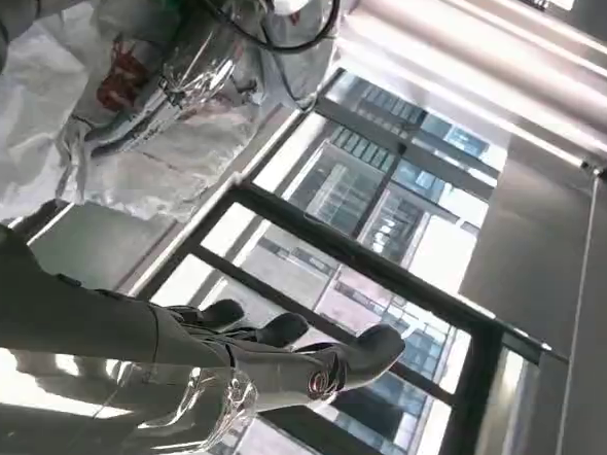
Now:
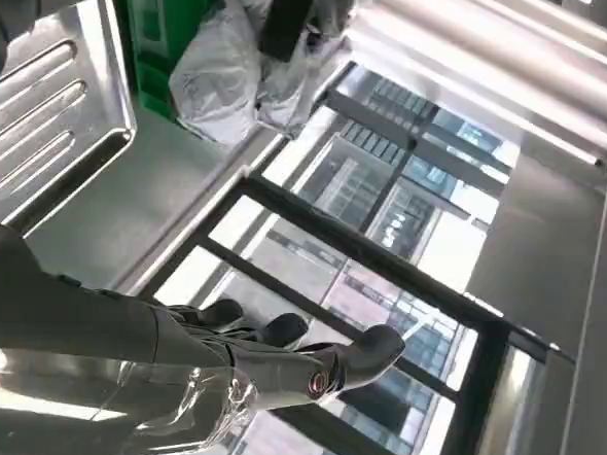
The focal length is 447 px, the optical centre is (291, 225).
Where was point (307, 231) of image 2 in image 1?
[298, 236]
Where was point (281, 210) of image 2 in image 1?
[272, 216]
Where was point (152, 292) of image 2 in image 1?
[148, 298]
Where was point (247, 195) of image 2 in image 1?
[238, 201]
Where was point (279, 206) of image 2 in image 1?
[270, 212]
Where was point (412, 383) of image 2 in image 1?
[404, 387]
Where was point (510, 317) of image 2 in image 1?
[503, 318]
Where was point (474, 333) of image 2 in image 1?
[467, 335]
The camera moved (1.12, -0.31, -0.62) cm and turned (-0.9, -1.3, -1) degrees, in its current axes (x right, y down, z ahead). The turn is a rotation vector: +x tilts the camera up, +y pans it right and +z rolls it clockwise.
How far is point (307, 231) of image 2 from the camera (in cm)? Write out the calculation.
Match in image 1: (298, 236)
Lens distortion: small
Without the rotation = (298, 236) rotated by (0.9, 1.3, 1) degrees = (308, 229)
Disparity in y = 229 - 231 = -2 px, too small to triangulate
Depth by eye ~ 358.3 cm
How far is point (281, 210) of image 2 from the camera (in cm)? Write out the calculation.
Match in image 1: (272, 216)
Lens distortion: small
Without the rotation = (272, 216) rotated by (0.9, 1.3, 1) degrees = (282, 209)
Disparity in x = 282 - 281 = 1 px, too small to triangulate
Depth by eye ~ 361.4 cm
